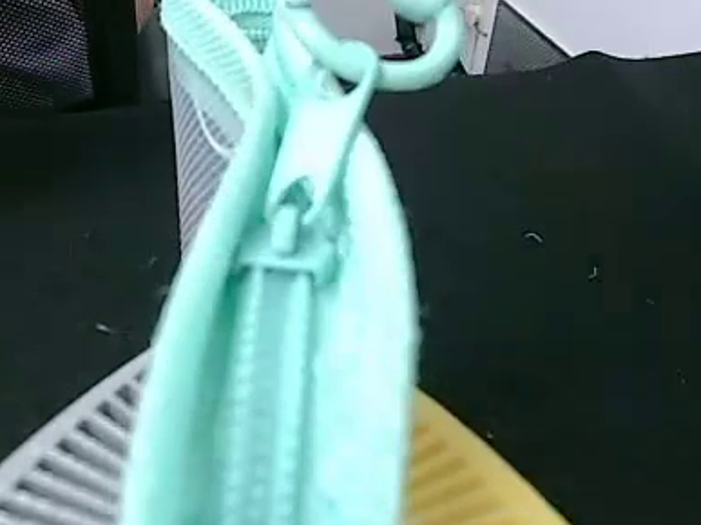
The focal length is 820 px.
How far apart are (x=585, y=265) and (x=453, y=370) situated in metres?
0.094

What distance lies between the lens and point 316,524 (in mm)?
82

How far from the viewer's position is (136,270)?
14.50 inches

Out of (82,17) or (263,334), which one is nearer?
(263,334)

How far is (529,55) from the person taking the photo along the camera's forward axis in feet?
5.053

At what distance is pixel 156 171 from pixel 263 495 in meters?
0.356

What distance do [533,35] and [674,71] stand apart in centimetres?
105.0

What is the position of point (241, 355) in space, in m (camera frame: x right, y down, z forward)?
(-0.012, 0.010, 0.088)

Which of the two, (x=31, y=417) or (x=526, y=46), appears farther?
(x=526, y=46)

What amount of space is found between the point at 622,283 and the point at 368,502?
1.082ft

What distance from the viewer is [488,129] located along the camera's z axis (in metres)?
0.466

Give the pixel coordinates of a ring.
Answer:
[377, 6]

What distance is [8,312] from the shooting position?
34.5 cm

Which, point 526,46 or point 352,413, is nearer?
point 352,413

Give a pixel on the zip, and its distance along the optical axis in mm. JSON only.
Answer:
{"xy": [278, 375], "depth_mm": 88}

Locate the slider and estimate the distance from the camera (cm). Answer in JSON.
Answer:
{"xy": [301, 187], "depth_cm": 9.8}

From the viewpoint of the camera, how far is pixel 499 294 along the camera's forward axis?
1.222ft

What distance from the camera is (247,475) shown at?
3.29 inches

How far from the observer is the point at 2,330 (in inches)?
13.31

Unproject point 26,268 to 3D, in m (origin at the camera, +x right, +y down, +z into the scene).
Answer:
(-0.146, 0.003, 0.364)
